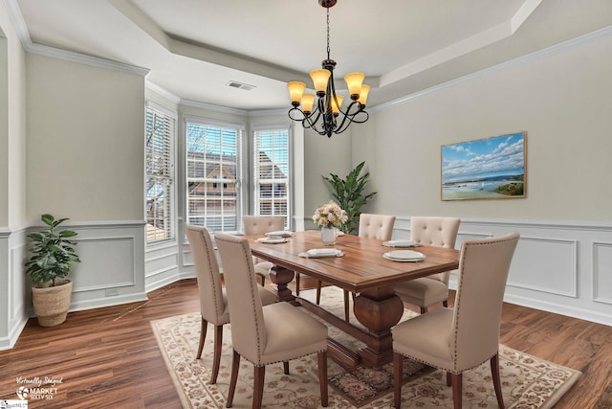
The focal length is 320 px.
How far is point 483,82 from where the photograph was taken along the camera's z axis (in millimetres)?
3963

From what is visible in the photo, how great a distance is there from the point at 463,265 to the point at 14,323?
3557 mm

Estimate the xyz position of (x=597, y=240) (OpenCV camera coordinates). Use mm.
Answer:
(2818, 352, 3111)

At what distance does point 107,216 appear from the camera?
142 inches

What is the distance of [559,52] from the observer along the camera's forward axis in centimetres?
333

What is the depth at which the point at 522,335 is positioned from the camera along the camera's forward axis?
2807 mm

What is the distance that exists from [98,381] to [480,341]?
2.35 m

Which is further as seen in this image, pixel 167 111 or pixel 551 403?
pixel 167 111

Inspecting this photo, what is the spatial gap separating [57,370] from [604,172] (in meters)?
4.90

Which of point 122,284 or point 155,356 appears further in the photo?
point 122,284

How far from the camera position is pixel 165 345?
2.63 m

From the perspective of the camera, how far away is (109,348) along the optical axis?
102 inches

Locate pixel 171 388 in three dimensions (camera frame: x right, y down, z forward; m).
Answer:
(-0.85, 1.16, 2.04)

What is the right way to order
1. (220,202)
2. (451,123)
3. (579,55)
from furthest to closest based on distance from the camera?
1. (220,202)
2. (451,123)
3. (579,55)

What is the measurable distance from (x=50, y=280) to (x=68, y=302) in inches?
10.6

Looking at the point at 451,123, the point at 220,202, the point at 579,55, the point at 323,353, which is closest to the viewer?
the point at 323,353

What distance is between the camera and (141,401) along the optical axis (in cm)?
190

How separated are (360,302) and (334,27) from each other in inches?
104

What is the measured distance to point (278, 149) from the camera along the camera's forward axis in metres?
5.54

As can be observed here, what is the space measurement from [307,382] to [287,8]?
9.87 feet

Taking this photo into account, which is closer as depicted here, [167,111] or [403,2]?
[403,2]

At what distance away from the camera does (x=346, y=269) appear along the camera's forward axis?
183 centimetres

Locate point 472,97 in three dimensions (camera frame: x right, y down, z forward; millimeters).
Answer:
(2116, -1358, 4078)
